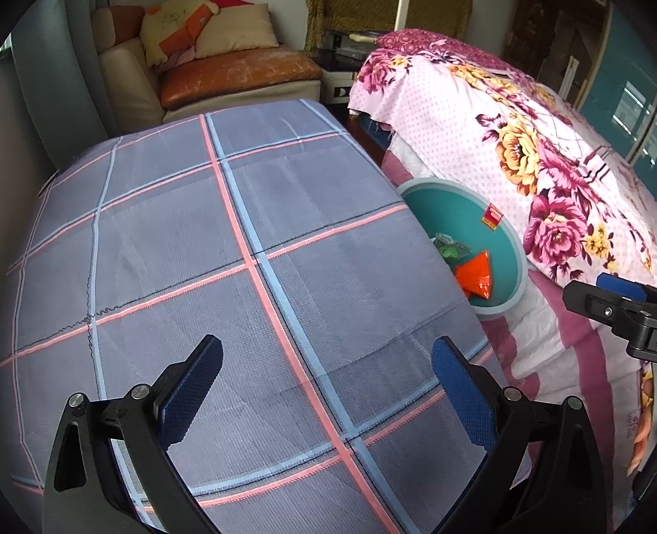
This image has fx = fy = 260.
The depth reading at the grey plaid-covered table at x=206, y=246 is 21.4 cm.
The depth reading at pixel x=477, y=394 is 6.7 cm.
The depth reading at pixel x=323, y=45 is 116.0 cm.
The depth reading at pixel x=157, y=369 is 15.3 cm.
